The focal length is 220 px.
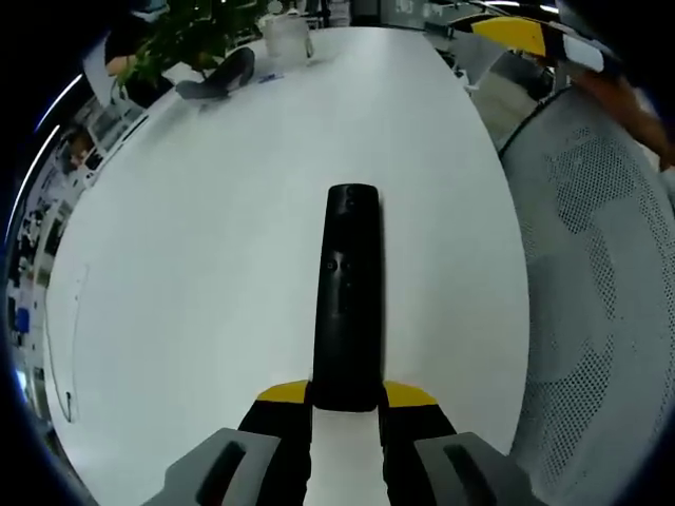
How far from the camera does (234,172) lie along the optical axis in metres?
0.197

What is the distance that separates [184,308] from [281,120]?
24.1 centimetres

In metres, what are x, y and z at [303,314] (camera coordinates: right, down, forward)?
(-0.031, 0.029, 0.145)

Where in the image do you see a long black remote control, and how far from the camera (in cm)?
(348, 306), 11.9 cm

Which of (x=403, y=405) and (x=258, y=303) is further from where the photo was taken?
(x=258, y=303)

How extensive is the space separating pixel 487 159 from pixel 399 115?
119 mm

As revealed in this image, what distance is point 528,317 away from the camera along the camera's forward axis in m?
0.134

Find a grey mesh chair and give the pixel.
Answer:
(601, 274)

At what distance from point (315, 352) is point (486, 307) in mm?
123

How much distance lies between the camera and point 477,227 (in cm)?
16.4

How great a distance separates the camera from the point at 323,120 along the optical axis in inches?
8.68

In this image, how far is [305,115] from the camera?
0.227 m

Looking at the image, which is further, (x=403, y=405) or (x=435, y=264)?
(x=435, y=264)

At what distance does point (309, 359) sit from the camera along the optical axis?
135 millimetres

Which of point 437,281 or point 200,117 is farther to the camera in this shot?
point 200,117

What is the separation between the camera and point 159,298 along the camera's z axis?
15.2 cm

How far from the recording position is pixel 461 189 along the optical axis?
17.8 centimetres

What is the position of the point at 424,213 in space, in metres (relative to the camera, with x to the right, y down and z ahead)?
(0.061, -0.047, 0.169)

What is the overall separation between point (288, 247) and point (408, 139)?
16.9cm

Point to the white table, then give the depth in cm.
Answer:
[190, 274], 15.9 cm
